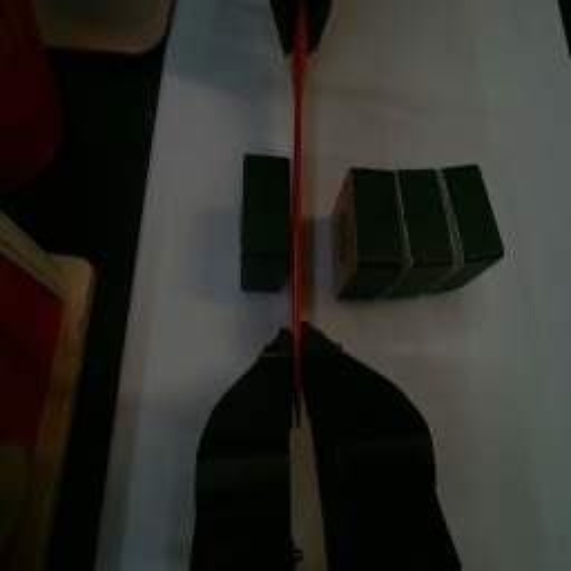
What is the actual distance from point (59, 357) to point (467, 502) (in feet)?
0.567

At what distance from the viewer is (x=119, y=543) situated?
127 mm

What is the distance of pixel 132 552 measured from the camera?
127mm

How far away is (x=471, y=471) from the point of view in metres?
0.147

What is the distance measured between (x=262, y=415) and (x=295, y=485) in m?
0.070

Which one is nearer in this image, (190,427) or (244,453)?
(244,453)

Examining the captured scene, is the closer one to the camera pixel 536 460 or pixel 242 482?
pixel 242 482

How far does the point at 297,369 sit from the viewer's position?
12.4cm

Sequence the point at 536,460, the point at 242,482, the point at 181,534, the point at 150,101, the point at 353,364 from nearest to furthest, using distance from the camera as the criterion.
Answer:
the point at 242,482 < the point at 353,364 < the point at 181,534 < the point at 536,460 < the point at 150,101

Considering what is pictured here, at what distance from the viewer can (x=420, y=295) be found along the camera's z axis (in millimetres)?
162

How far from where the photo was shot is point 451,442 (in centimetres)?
14.9

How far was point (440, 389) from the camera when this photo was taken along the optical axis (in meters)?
0.154

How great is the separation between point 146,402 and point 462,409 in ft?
0.449

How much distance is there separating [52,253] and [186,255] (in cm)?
5.9

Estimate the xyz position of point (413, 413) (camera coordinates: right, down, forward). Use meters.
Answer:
(0.029, 0.021, 0.078)

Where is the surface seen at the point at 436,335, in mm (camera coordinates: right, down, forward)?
(70, 15, 159)

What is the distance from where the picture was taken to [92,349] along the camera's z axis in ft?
0.470

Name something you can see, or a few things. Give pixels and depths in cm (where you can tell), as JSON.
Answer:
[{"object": "sushi slice", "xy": [264, 219], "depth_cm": 13.0}, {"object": "roll", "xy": [418, 228], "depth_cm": 13.2}, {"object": "red knife", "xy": [297, 190]}]
